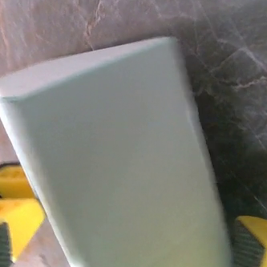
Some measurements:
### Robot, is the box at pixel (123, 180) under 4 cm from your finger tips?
yes

